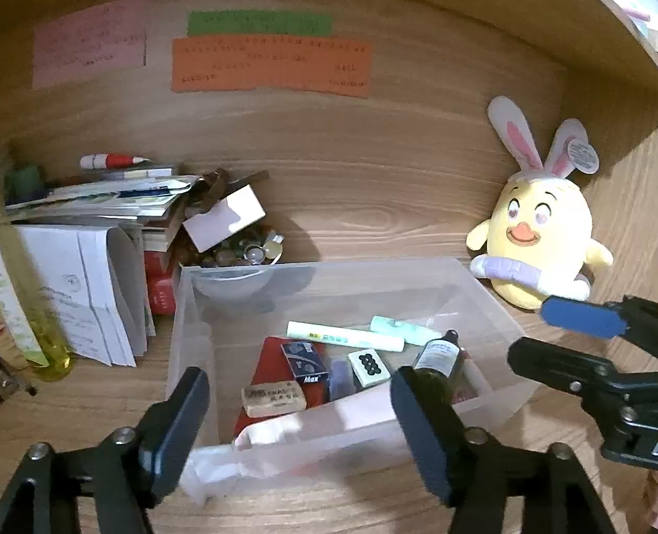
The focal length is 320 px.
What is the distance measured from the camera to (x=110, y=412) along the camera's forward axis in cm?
18.9

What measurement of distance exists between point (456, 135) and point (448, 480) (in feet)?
1.305

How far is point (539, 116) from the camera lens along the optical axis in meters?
0.362

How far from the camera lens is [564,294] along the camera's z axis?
0.950 feet

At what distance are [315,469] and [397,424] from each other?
5.1 cm

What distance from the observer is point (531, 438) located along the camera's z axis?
0.694 feet

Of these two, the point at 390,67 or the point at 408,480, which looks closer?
the point at 408,480

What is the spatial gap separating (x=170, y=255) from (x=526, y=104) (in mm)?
490

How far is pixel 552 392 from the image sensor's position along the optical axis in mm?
257

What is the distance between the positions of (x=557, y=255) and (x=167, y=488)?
40.0 cm

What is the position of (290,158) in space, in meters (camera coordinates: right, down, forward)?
(-0.041, -0.121, 0.338)

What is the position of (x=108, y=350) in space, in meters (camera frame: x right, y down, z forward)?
(-0.187, 0.069, 0.218)

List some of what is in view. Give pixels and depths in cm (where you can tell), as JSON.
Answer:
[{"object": "blue staple box", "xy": [304, 362], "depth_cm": 24.2}, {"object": "white marker", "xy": [345, 337], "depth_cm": 28.1}, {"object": "eraser", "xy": [274, 400], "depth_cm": 18.8}, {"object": "yellow spray bottle", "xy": [9, 266]}, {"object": "clear plastic bin", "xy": [483, 287]}]

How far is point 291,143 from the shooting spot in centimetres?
32.9

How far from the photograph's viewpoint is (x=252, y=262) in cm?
29.2

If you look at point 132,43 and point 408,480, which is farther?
point 132,43

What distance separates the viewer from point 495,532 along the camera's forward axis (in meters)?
0.040

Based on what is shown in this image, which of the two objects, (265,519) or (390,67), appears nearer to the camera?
(265,519)
